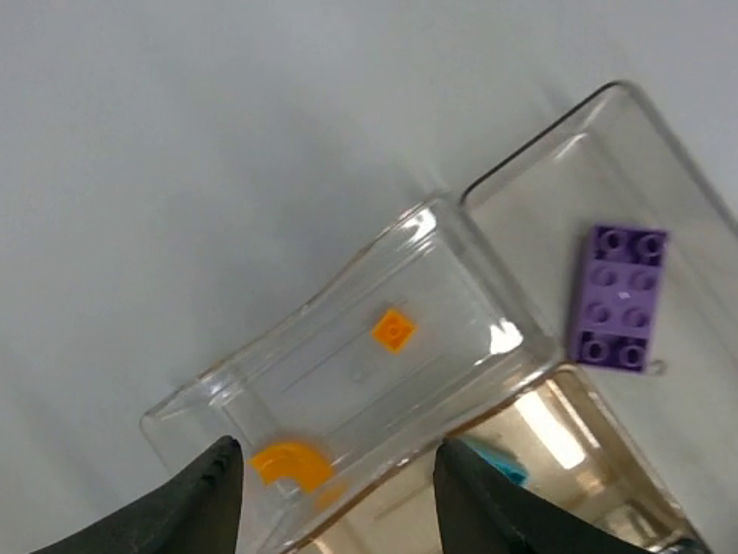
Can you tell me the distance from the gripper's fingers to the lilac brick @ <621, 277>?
17.4 cm.
